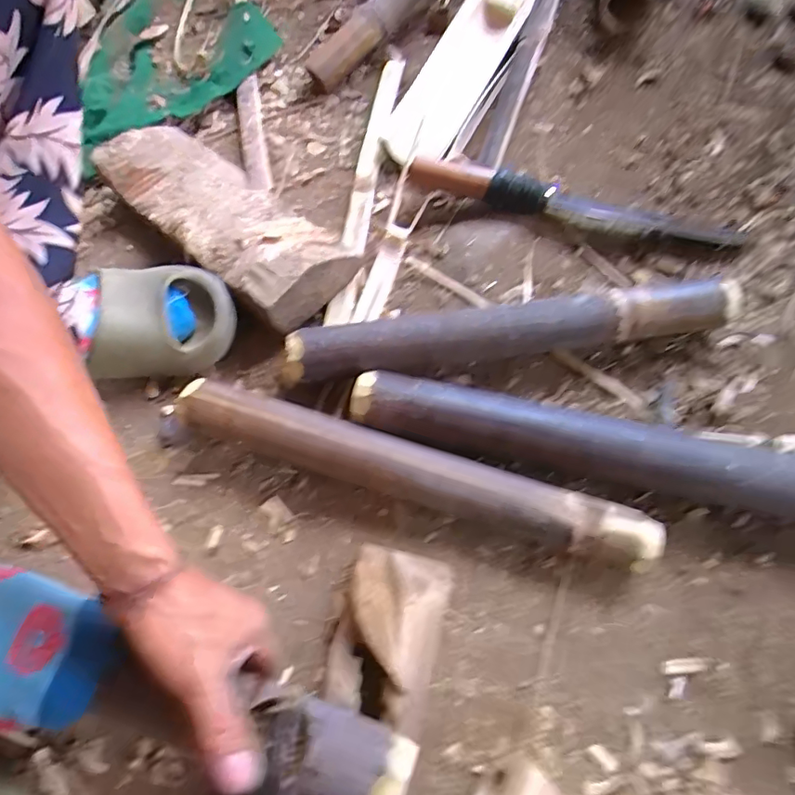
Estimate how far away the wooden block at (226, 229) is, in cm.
51.8
